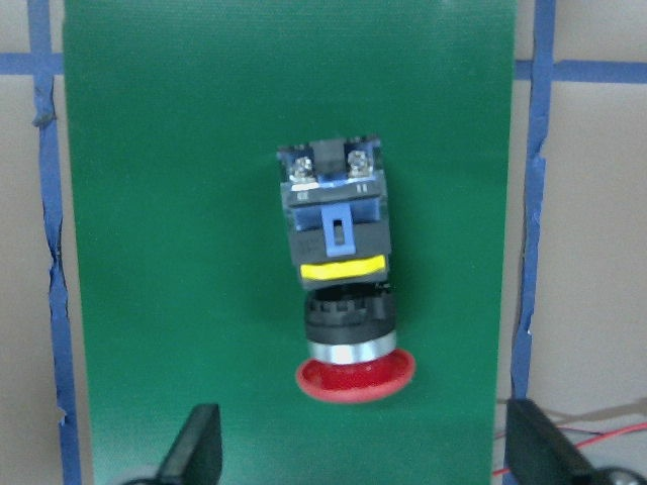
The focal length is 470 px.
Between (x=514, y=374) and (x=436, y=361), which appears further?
(x=514, y=374)

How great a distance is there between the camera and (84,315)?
0.17m

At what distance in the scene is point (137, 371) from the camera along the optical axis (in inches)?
6.61

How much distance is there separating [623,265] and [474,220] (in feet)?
0.42

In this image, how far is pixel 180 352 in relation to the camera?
0.549 feet

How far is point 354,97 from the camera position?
15.7cm

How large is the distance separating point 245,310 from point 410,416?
72mm

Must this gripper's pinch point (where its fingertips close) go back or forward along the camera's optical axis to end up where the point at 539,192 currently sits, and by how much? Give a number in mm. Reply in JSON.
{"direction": "forward", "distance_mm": 72}

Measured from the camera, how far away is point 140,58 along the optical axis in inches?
6.03

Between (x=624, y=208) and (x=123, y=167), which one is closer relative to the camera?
(x=123, y=167)

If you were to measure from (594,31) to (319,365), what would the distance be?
0.20m

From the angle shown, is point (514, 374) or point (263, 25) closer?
point (263, 25)

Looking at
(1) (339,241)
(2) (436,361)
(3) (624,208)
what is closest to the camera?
(1) (339,241)

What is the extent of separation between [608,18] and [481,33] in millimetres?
113

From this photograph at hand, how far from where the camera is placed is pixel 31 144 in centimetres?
22.9

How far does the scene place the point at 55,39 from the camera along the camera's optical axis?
22.2 cm

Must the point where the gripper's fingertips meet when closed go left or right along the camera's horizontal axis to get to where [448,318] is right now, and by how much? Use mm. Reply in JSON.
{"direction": "right", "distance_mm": 31}

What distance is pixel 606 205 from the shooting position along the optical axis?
0.23 metres

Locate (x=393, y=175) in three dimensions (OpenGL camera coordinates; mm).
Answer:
(23, 23, -160)

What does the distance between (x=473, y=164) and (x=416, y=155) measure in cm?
2.0

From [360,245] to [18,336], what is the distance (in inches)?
7.89

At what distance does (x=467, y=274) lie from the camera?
0.16m

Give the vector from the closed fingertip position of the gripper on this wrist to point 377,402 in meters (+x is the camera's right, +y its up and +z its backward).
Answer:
(0.007, -0.001, -0.011)

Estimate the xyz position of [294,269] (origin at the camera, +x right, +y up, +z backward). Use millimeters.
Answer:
(-11, -9, -164)

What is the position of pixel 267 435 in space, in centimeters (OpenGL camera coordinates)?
(-2.1, -7.1, -17.3)

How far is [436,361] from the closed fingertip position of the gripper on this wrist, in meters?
0.03

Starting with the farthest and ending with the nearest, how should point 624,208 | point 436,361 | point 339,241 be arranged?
point 624,208 → point 436,361 → point 339,241
